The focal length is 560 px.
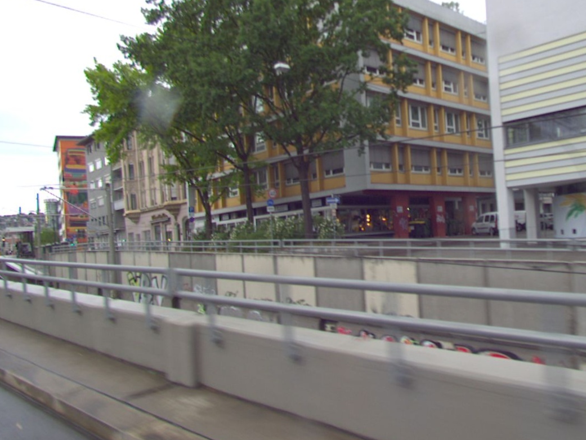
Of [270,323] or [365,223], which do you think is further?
[365,223]

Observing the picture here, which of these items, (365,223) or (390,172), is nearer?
(390,172)

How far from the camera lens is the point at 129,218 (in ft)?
242

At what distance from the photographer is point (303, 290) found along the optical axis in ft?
55.8

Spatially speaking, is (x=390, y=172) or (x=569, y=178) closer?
(x=569, y=178)

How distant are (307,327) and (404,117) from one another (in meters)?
27.3

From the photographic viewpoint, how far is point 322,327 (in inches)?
651

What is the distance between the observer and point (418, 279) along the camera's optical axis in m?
13.5

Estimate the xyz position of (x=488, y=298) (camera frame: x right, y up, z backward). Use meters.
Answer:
(4.32, -1.69, -11.97)

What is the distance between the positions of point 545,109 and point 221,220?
38.2m

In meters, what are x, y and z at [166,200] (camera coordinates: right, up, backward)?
(-13.54, 2.08, -64.16)

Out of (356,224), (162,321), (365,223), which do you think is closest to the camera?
(162,321)

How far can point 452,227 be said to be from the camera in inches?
1801

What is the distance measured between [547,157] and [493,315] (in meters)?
13.6

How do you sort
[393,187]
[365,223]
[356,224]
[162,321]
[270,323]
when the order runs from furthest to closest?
[365,223], [356,224], [393,187], [162,321], [270,323]

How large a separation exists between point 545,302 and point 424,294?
3171mm

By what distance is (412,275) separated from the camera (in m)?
13.7

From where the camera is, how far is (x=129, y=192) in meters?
73.9

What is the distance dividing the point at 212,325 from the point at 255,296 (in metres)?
3.37

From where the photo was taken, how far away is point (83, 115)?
4551 centimetres

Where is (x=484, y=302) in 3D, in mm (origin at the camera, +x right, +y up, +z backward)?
(4251, -1771, -12021)

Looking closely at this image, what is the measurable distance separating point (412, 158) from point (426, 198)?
11.1 feet

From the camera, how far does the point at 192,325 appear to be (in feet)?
74.5
